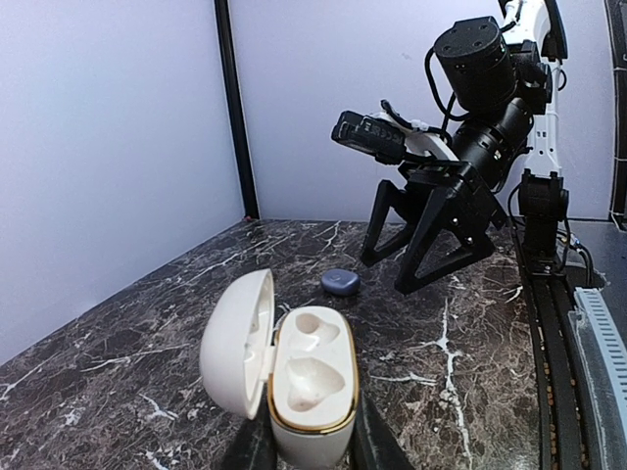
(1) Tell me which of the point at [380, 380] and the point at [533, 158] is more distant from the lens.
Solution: The point at [533, 158].
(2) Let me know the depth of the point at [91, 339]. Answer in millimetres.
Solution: 446 millimeters.
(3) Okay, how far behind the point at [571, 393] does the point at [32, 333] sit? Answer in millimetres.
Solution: 220 millimeters.
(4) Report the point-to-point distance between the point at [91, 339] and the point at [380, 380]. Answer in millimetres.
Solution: 438 millimeters.
